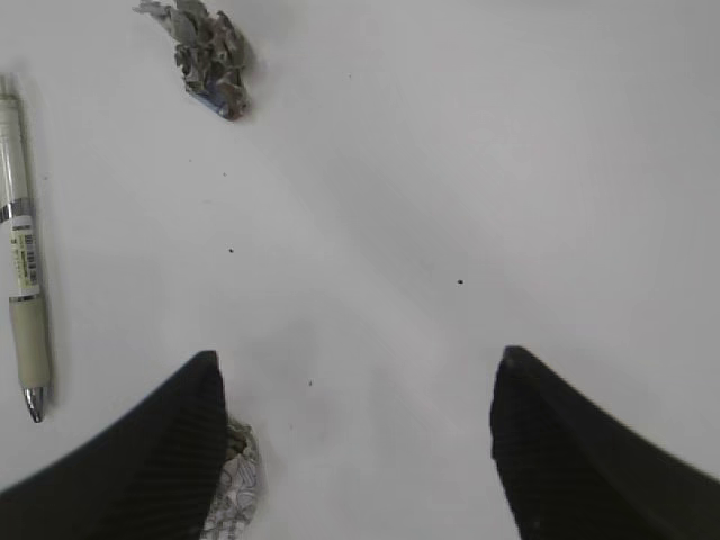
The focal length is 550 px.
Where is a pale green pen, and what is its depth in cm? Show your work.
Position in the image: (21, 252)
Opposite edges: (4, 74), (40, 421)
Apparent size = sqrt((40 - 4)^2 + (421 - 74)^2) = 349 px
True size ≈ 14.8 cm
Depth = focal length * true size / apparent size = 550 * 14.8 / 349 = 23.3 cm
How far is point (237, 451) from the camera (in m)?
0.241
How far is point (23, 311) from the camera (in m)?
0.232
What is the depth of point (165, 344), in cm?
24.5
